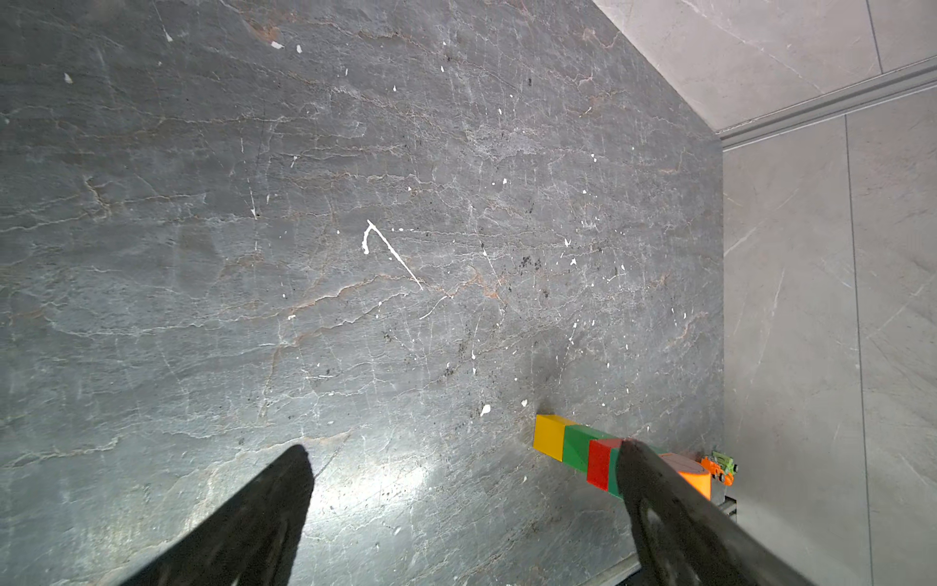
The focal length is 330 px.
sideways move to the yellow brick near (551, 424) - right: 86 millimeters
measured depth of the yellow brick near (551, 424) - 335 millimeters
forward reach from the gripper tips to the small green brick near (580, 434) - 146 millimeters
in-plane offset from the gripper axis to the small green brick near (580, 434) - right: 104 millimeters and down: 165 millimeters
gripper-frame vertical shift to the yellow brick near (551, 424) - down: 185 millimeters
